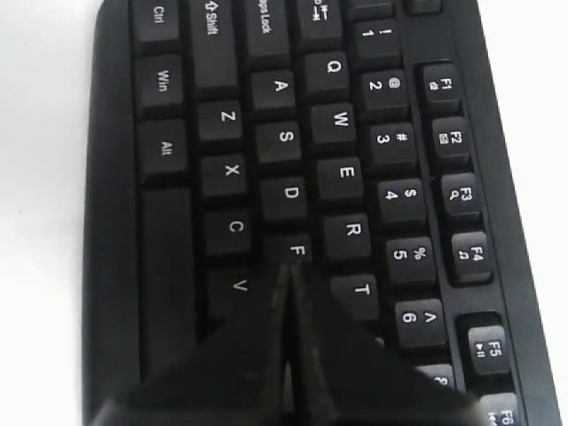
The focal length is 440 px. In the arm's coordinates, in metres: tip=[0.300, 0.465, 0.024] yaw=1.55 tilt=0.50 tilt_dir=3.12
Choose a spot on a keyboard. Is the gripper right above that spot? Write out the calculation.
Keyboard: pixel (324, 133)
Spot straight below the gripper: (287, 311)
Error right in the picture ≈ 0.012 m
Error up in the picture ≈ 0.057 m
Picture right, in the arm's axes = (cos(yaw), sin(yaw)) = (cos(1.55), sin(1.55)) = (0.021, 1.000)
Picture up, in the arm's axes = (-sin(yaw), cos(yaw)) = (-1.000, 0.021)
Move = error right · picture right + error up · picture up = 0.012 · (0.021, 1.000) + 0.057 · (-1.000, 0.021) = (-0.057, 0.013) m
New position = tip + move = (0.300, 0.465) + (-0.057, 0.013) = (0.243, 0.478) m
Length of the move = √((-0.057)² + 0.013²) = 0.058 m
Lined up (within 0.02 m)? 0.058 ≥ 0.02, so no
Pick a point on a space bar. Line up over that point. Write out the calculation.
Space bar: pixel (166, 292)
Spot straight below the gripper: (287, 311)
Error right in the picture ≈ -0.038 m
Error up in the picture ≈ 0.004 m
Picture right, in the arm's axes = (cos(yaw), sin(yaw)) = (cos(1.55), sin(1.55)) = (0.021, 1.000)
Picture up, in the arm's axes = (-sin(yaw), cos(yaw)) = (-1.000, 0.021)
Move = error right · picture right + error up · picture up = -0.038 · (0.021, 1.000) + 0.004 · (-1.000, 0.021) = (-0.005, -0.038) m
New position = tip + move = (0.300, 0.465) + (-0.005, -0.038) = (0.295, 0.427) m
Length of the move = √((-0.005)² + (-0.038)²) = 0.038 m
Already lined up (within 0.02 m)? 0.038 ≥ 0.02, so no
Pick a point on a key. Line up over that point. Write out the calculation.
Key: pixel (158, 73)
Spot straight below the gripper: (287, 311)
Error right in the picture ≈ -0.046 m
Error up in the picture ≈ 0.078 m
Picture right, in the arm's axes = (cos(yaw), sin(yaw)) = (cos(1.55), sin(1.55)) = (0.021, 1.000)
Picture up, in the arm's axes = (-sin(yaw), cos(yaw)) = (-1.000, 0.021)
Move = error right · picture right + error up · picture up = -0.046 · (0.021, 1.000) + 0.078 · (-1.000, 0.021) = (-0.079, -0.044) m
New position = tip + move = (0.300, 0.465) + (-0.079, -0.044) = (0.221, 0.421) m
Length of the move = √((-0.079)² + (-0.044)²) = 0.090 m
Already lined up (within 0.02 m)? 0.090 ≥ 0.02, so no
